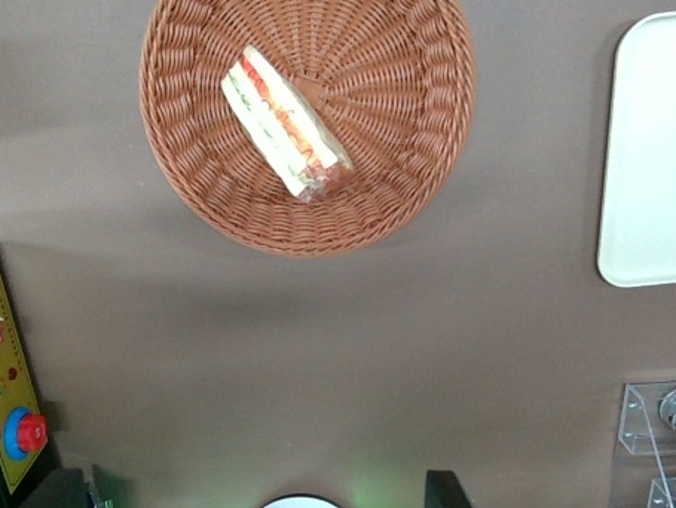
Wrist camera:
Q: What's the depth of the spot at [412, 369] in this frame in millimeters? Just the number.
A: 668
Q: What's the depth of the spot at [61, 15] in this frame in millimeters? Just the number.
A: 531
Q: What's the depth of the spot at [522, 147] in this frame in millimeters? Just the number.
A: 588
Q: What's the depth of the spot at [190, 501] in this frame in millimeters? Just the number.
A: 725
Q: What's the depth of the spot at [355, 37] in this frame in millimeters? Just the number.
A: 535
